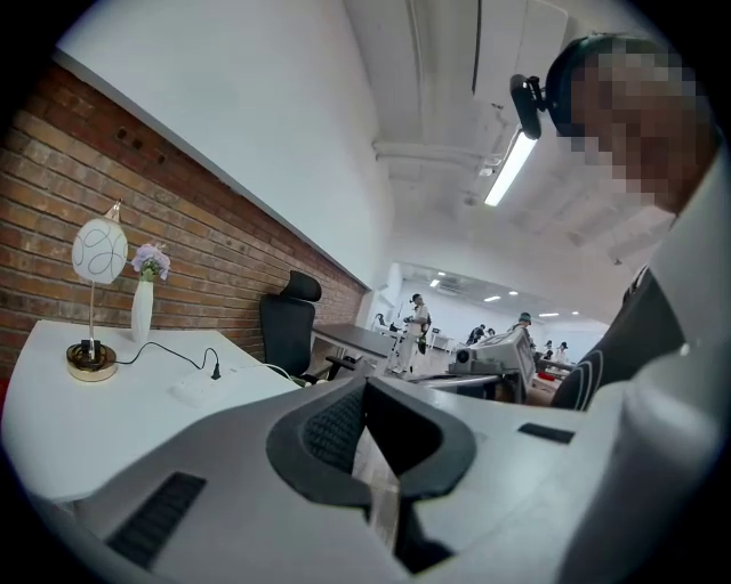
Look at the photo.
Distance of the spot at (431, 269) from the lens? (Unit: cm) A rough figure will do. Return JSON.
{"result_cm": 313}
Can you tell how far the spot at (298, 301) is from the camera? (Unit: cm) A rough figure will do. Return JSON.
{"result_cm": 123}
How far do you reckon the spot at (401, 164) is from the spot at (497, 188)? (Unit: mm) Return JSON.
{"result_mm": 1312}
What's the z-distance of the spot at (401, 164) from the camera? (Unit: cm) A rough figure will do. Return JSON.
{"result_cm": 207}
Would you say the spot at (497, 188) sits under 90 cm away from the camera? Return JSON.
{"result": false}
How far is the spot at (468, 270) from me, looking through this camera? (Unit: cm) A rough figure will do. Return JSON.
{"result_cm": 289}
